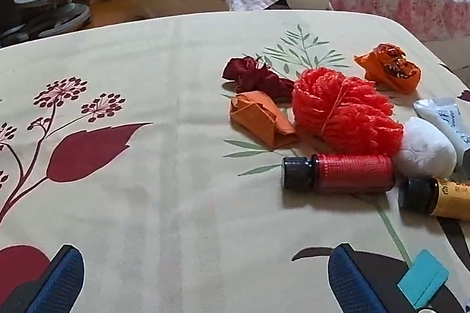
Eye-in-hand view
If I tell you to grab whichever is farther left in the image, which do you take, the orange wrapper at (255, 112) or the tube at (441, 112)?
the orange wrapper
Taking horizontal pixel position as a number rising toward the right, does the orange wrapper at (255, 112) score lower than the white ball at (426, 154)?
yes
Which direction, right or left, would you tug the tube at (441, 112) to get it nearer the middle of the image?
left
